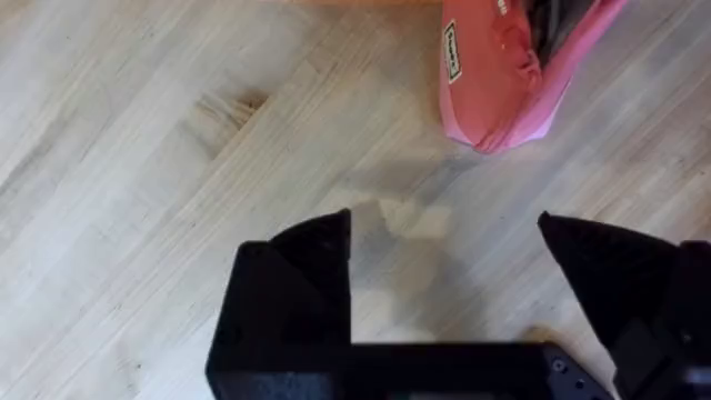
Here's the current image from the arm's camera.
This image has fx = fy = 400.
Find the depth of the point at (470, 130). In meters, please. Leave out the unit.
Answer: 0.28
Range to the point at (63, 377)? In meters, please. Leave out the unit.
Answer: 0.37
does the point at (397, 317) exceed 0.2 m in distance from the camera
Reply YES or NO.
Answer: YES
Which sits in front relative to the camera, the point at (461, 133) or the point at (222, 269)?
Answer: point at (461, 133)
